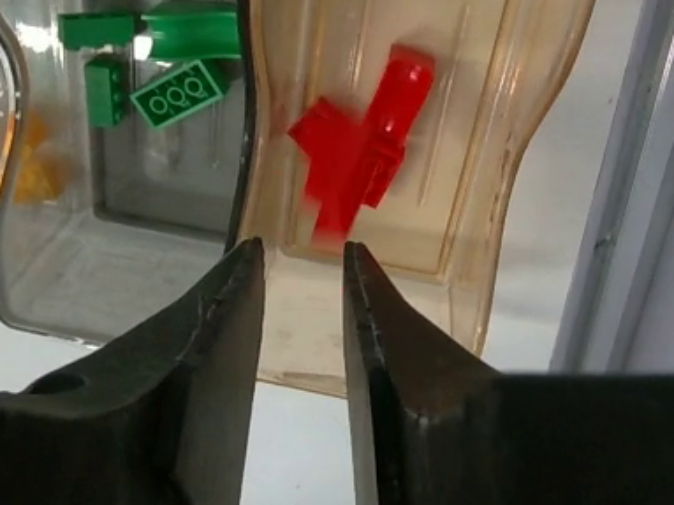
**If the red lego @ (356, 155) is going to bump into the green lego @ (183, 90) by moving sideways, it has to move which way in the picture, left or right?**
left

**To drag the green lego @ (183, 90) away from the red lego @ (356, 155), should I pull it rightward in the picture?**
no

